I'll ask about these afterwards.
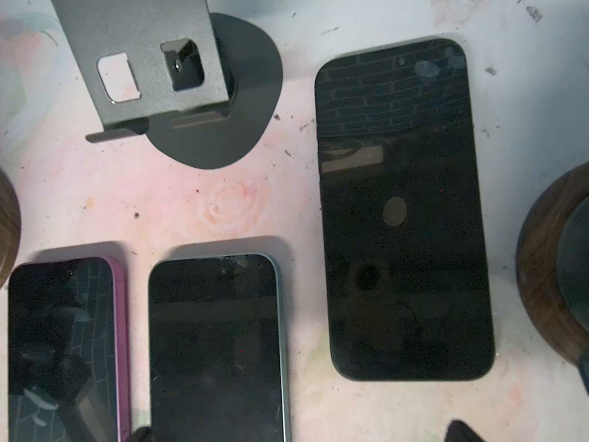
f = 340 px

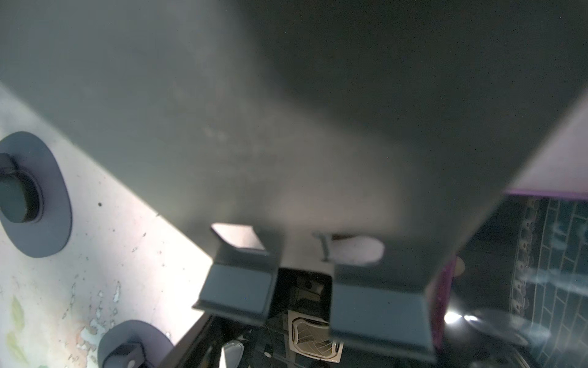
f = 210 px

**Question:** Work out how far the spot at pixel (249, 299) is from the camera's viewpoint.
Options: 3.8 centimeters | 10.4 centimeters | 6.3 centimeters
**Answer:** 6.3 centimeters

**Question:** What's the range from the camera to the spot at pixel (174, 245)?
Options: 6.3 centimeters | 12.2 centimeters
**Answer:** 12.2 centimeters

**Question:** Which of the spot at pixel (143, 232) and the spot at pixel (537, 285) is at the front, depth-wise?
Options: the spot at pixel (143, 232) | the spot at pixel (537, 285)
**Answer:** the spot at pixel (537, 285)

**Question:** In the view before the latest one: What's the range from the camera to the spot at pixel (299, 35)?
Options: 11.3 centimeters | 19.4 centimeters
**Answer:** 19.4 centimeters

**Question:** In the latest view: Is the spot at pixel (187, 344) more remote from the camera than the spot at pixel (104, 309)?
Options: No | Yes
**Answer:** No

